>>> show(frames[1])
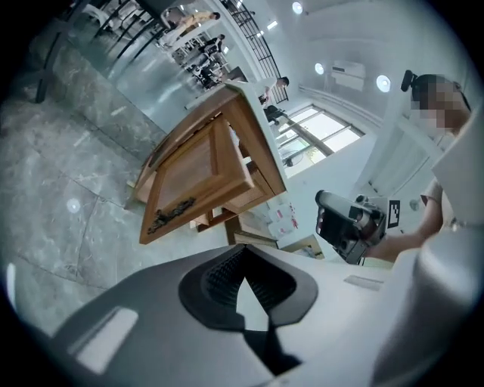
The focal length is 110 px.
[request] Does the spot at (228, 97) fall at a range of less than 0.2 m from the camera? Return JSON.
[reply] {"value": false}
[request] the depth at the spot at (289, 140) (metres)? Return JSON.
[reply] {"value_m": 4.23}
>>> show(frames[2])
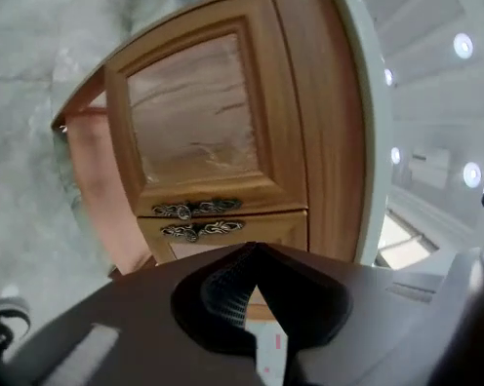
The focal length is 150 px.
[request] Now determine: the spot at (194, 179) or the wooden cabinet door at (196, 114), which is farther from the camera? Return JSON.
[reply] {"value": "spot at (194, 179)"}
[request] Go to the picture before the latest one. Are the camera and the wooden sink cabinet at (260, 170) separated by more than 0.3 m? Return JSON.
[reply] {"value": true}
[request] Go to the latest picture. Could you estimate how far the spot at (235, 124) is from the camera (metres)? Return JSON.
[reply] {"value_m": 0.14}
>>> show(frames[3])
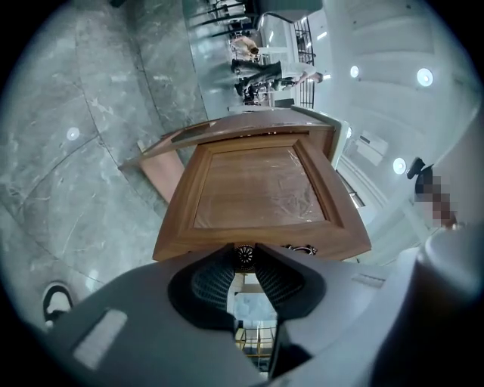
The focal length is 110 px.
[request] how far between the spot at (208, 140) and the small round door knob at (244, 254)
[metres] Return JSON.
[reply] {"value_m": 0.27}
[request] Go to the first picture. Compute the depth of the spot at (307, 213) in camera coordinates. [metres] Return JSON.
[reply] {"value_m": 2.60}
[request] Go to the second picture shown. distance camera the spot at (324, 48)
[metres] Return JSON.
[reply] {"value_m": 0.09}
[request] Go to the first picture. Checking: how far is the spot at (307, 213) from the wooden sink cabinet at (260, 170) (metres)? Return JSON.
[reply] {"value_m": 2.67}
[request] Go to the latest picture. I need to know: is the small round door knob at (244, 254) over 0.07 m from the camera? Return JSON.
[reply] {"value": true}
